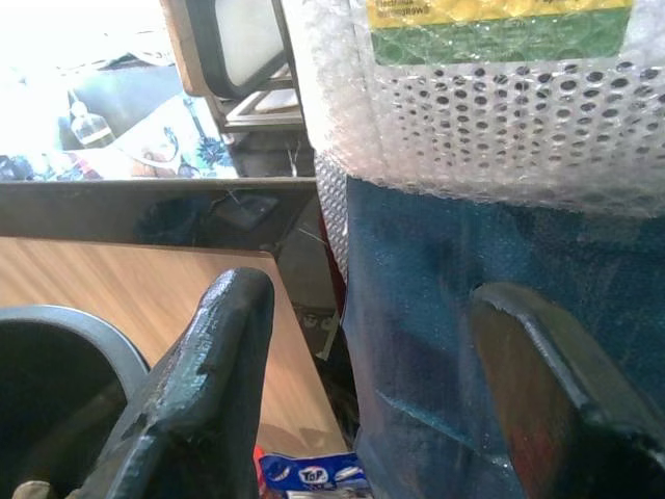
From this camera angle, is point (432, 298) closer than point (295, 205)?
Yes

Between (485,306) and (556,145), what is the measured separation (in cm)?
10.6

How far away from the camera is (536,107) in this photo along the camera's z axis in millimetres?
160

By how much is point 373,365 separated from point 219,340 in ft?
1.018

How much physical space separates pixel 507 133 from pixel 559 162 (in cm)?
2.5

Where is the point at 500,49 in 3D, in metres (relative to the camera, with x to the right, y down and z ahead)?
(0.058, -0.070, 0.150)

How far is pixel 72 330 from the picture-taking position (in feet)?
0.619

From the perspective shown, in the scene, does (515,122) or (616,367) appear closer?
(616,367)

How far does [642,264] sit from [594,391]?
17.1 cm

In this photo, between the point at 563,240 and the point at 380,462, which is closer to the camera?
the point at 563,240

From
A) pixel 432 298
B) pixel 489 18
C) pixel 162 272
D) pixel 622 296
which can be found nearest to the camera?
pixel 489 18

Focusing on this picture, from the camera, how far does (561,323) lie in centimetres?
7.4

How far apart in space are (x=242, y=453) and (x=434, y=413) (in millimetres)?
293

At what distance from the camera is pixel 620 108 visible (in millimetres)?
148

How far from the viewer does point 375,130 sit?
197mm

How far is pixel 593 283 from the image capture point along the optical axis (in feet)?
0.696

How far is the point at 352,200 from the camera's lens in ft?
0.855

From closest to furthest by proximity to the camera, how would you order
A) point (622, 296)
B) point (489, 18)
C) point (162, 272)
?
1. point (489, 18)
2. point (622, 296)
3. point (162, 272)

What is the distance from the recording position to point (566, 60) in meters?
0.143

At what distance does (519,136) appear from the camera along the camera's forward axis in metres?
0.169

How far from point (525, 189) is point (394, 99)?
0.071m

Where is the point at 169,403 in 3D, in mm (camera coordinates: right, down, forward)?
(-23, 22, 58)

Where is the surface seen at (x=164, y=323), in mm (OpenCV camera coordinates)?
(-281, 128, 684)
